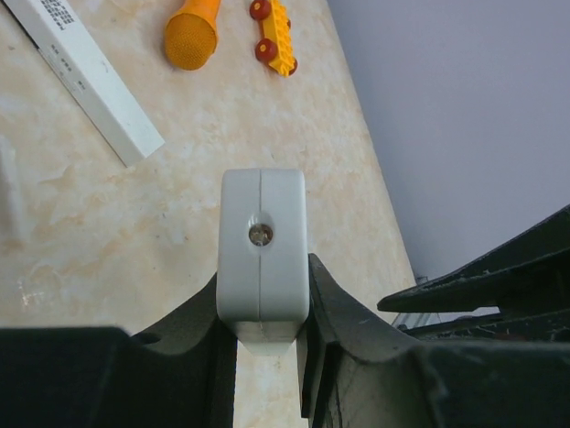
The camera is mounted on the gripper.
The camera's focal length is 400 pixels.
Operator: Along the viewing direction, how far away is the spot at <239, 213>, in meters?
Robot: 0.095 meters
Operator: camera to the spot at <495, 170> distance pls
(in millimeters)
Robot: 749 millimeters
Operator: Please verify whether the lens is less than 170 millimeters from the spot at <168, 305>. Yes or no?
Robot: no
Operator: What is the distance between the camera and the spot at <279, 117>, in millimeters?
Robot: 522 millimeters
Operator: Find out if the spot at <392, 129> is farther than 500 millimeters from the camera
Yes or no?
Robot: yes
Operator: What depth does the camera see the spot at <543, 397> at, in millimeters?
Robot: 31 millimeters
